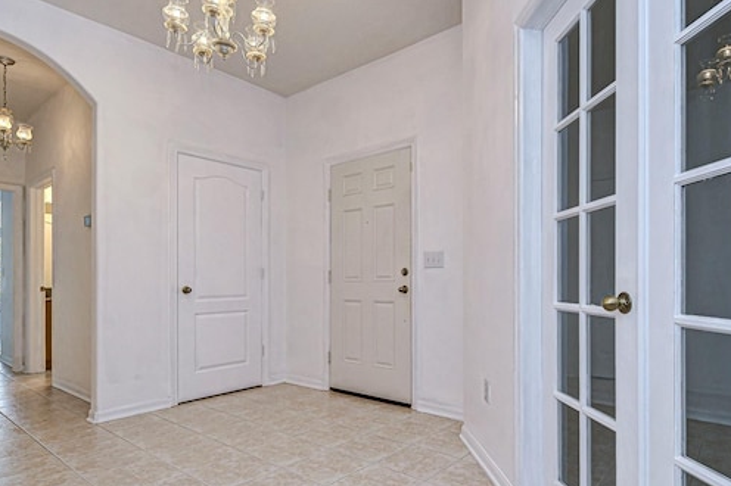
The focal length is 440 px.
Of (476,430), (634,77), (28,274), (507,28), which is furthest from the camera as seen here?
(28,274)

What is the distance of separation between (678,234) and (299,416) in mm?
2877

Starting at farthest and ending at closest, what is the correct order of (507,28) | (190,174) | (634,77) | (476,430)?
1. (190,174)
2. (476,430)
3. (507,28)
4. (634,77)

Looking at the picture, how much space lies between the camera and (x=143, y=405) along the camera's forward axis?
11.3 ft

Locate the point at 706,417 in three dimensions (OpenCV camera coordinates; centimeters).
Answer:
(80, 41, 97)

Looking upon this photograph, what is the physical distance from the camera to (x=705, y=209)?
39.5 inches

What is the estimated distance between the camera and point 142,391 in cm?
347

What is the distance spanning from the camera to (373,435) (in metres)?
2.84

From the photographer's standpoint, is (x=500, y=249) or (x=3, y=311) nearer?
(x=500, y=249)

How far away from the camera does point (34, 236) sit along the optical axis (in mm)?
5281

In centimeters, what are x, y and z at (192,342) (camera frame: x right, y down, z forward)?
(-145, 85, 382)

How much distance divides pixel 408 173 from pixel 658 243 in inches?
102

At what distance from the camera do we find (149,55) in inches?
148

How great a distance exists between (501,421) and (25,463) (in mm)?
2590

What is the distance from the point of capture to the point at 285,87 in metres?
4.46

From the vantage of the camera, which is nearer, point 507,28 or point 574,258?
point 574,258

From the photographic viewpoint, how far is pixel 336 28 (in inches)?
136

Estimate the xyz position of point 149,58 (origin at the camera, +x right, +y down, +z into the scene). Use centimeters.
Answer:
(-171, -147, 375)

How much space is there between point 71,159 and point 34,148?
3.88 feet

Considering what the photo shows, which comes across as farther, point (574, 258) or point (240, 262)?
point (240, 262)

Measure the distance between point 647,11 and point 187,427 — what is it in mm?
3330

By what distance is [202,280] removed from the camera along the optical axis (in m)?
3.94

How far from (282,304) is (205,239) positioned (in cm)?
99
